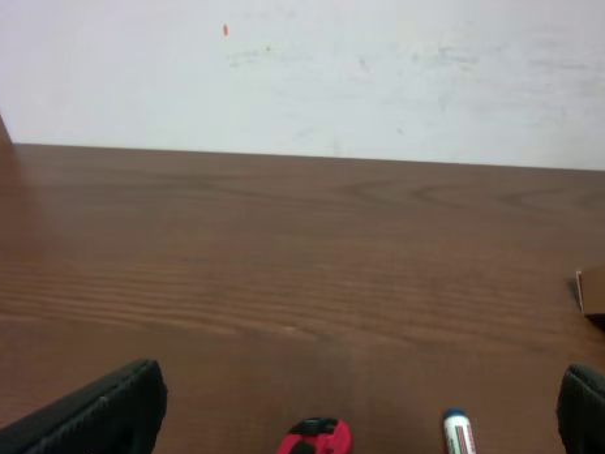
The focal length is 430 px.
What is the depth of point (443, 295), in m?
0.369
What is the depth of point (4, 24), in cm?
53.4
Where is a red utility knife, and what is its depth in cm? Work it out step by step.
Location: (316, 448)
Edges: (282, 443), (351, 443)
Apparent span = 351 - 282 = 69 px
Physical span ≈ 4.0 cm
Depth = focal length · physical span / apparent span = 430 · 4.0 / 69 = 24.9 cm
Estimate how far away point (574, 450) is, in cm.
8.9
